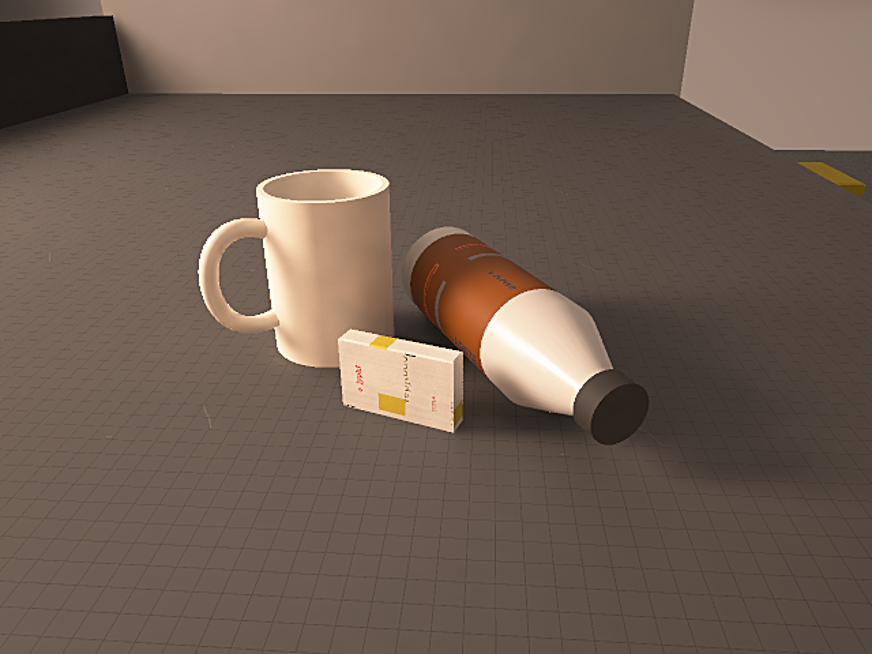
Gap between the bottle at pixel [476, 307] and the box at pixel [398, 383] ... 0.6 inches
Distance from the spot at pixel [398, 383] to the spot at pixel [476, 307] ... 2.2 inches
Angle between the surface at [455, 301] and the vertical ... 26°
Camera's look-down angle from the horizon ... 27°
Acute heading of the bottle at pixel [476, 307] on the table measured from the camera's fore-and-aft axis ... 23°
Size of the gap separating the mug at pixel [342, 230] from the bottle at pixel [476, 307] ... 0.5 inches
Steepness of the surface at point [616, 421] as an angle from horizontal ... 90°
